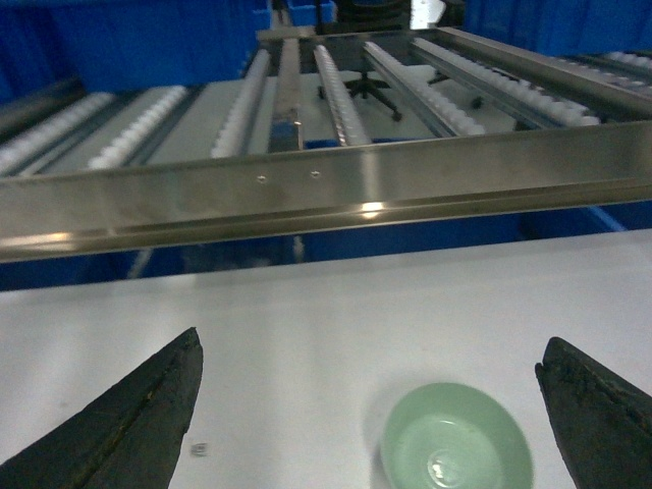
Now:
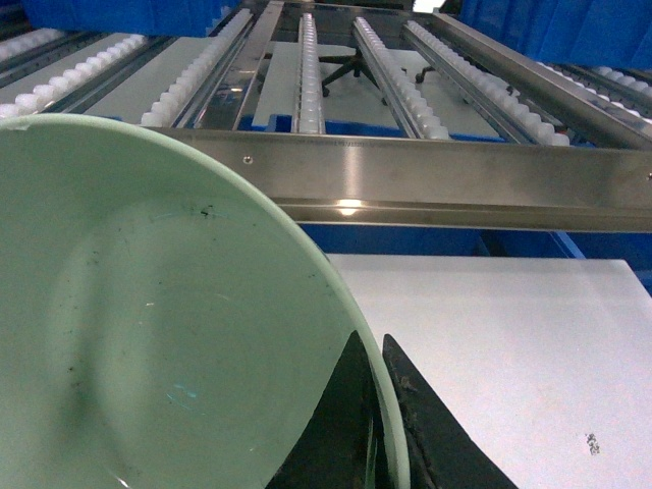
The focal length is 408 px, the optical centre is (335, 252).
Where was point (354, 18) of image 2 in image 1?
[363, 44]
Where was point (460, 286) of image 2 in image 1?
[515, 269]
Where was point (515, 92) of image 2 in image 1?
[537, 86]
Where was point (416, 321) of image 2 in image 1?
[480, 304]
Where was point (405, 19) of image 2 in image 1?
[411, 37]
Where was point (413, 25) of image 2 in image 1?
[420, 42]
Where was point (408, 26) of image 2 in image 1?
[415, 43]
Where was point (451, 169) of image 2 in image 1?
[497, 159]
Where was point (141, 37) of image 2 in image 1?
[181, 87]
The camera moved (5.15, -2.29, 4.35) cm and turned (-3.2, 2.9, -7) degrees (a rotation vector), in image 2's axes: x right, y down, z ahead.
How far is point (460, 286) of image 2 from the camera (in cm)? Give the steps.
Match in image 1: (515, 269)
Lens distortion: small
With the camera's turn undone = (515, 269) rotated by (3.2, -2.9, 7) degrees = (489, 266)
Disparity in x = 489 - 460 = 29 px
Pixels from centre = 489 - 335 = 154 px
Depth = (focal length · move right - pixels from centre · move ahead) / disparity = (408 · 5.15 - 154 · 4.35) / 29 = (2101.2 - 669.9) / 29 = 1431.3 / 29 = 49.4 cm
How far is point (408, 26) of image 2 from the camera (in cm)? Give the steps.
Match in image 1: (415, 43)
Lens distortion: small
With the camera's turn undone = (415, 43) rotated by (3.2, -2.9, 7) degrees = (423, 26)
Disparity in x = 423 - 408 = 15 px
Pixels from centre = 423 - 335 = 88 px
Depth = (focal length · move right - pixels from centre · move ahead) / disparity = (408 · 5.15 - 88 · 4.35) / 15 = (2101.2 - 382.8) / 15 = 1718.4 / 15 = 114.6 cm
